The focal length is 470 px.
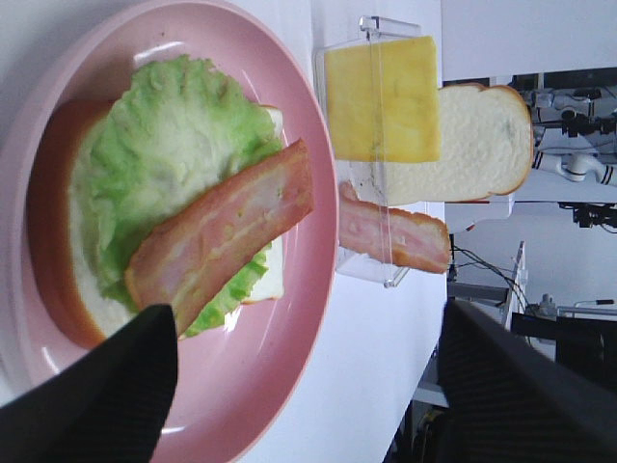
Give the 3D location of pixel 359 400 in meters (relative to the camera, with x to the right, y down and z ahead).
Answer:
(0.049, 0.180, 0.451)

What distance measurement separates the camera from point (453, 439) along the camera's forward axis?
240.9cm

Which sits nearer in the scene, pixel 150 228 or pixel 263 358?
pixel 150 228

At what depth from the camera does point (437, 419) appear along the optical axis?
2.700 meters

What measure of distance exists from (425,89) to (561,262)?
333.2cm

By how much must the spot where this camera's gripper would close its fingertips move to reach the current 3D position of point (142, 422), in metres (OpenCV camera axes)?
(-0.033, 0.012, -0.023)

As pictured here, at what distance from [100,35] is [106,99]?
0.033m

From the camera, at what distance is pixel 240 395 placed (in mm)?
257

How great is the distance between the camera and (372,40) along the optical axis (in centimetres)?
31.4

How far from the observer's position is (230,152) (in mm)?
218

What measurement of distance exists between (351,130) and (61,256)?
0.231 metres

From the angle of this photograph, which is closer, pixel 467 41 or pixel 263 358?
pixel 263 358

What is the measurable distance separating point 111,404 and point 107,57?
0.419 feet

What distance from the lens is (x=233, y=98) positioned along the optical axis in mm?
219

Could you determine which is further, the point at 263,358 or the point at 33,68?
the point at 263,358

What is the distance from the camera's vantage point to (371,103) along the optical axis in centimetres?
32.6

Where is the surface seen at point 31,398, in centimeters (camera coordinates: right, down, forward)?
(-4.4, 3.0, 7.6)

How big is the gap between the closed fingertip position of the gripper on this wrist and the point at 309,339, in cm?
17.5

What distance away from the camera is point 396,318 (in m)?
0.546

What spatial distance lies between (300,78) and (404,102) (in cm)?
8.9

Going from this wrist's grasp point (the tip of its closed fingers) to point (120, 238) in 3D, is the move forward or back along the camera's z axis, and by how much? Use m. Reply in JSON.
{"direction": "forward", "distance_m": 0.044}

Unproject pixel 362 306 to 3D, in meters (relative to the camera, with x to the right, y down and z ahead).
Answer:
(0.052, 0.091, 0.450)

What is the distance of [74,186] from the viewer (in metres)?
0.153

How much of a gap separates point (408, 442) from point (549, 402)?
3022mm

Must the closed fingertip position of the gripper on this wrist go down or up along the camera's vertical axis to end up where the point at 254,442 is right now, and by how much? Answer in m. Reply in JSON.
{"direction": "down", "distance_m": 0.084}

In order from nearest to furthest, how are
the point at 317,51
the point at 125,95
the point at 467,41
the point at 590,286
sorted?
the point at 125,95
the point at 317,51
the point at 467,41
the point at 590,286

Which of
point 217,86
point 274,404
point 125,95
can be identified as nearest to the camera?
point 125,95
